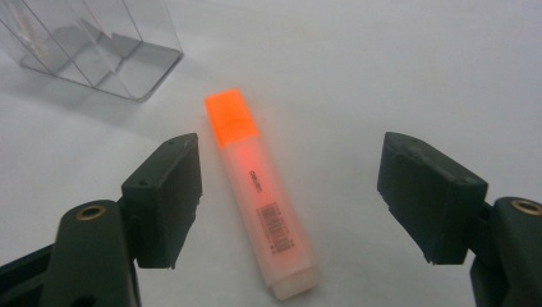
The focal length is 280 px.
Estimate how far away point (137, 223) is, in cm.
6.8
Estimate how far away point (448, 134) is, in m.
0.17
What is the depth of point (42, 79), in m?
0.21
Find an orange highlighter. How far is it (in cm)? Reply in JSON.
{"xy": [281, 244], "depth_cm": 12.4}
